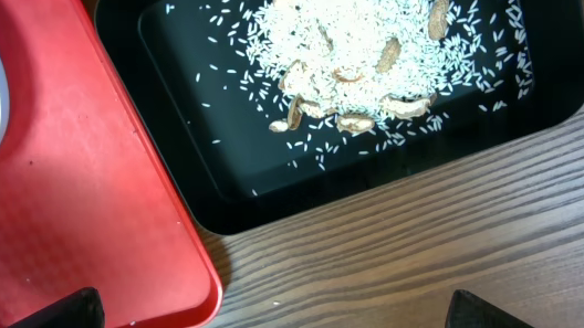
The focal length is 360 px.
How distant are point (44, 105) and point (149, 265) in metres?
0.167

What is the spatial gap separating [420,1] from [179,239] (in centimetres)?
26.7

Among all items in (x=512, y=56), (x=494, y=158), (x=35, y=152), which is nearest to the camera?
(x=512, y=56)

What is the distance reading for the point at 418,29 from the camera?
249 mm

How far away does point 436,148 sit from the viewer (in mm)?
266

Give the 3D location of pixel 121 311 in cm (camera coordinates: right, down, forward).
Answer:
(-17.4, 15.0, 34.9)

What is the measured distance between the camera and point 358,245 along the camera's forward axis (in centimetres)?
31.0

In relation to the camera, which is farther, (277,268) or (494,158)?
(277,268)

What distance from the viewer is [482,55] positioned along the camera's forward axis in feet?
0.833

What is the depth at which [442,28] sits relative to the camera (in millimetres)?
249

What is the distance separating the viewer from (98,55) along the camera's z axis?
0.886 feet

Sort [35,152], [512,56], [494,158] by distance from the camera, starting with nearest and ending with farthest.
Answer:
[512,56] < [494,158] < [35,152]

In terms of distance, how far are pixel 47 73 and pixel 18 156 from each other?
8.4 centimetres

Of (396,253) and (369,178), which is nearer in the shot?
(369,178)

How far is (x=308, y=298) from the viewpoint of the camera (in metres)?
0.330

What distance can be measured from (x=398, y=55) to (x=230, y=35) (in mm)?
120

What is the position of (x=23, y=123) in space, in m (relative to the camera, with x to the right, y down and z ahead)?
(-0.229, -0.035, 0.293)

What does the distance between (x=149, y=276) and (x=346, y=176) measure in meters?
0.210

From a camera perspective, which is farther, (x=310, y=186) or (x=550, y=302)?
(x=550, y=302)

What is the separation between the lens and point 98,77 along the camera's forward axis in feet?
0.908

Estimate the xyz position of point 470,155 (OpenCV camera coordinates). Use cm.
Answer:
(11.7, -0.6, 24.1)

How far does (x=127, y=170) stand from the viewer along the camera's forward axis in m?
0.300

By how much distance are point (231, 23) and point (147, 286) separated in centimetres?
25.3
